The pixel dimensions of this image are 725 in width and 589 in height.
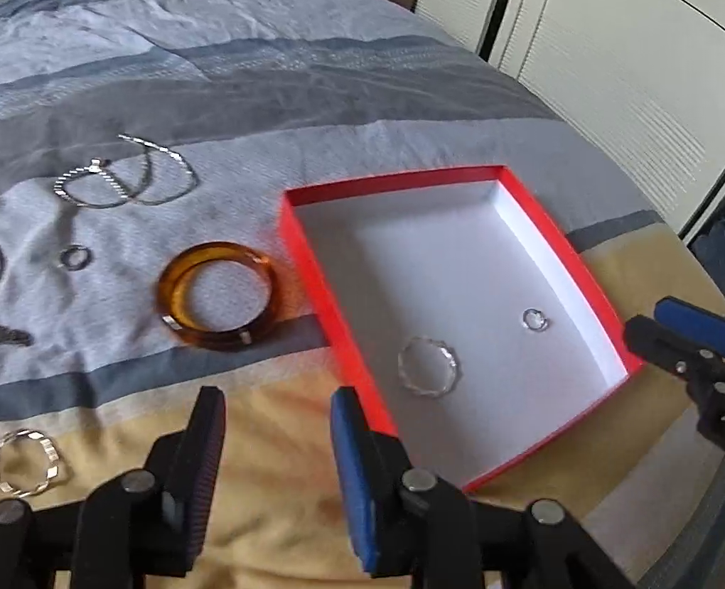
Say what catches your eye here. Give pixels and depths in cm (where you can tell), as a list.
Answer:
- twisted silver hoop (428, 366)
- amber bangle (222, 295)
- small silver ring (535, 320)
- silver chain (125, 180)
- red box (310, 261): 24.9 cm

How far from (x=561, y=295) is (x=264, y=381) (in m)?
0.245

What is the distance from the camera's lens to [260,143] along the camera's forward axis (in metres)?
0.351

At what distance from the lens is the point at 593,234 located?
1.313ft

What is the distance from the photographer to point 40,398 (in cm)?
18.8

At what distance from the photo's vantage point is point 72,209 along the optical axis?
26.8 cm

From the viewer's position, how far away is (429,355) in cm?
27.4

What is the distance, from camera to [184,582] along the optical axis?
159mm

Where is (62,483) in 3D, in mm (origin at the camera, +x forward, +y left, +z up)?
(167, 146, -99)

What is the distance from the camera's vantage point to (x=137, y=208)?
283 millimetres

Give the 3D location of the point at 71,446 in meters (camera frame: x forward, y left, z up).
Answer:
(0.181, 0.147, -0.082)

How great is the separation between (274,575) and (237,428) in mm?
80

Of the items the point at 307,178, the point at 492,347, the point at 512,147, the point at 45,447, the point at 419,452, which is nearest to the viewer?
the point at 45,447

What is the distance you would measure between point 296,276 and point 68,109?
31.2cm

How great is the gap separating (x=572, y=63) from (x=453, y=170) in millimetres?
1137

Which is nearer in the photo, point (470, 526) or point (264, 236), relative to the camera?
point (470, 526)

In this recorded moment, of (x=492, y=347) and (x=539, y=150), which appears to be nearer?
(x=492, y=347)

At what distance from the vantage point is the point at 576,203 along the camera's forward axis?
0.428 m
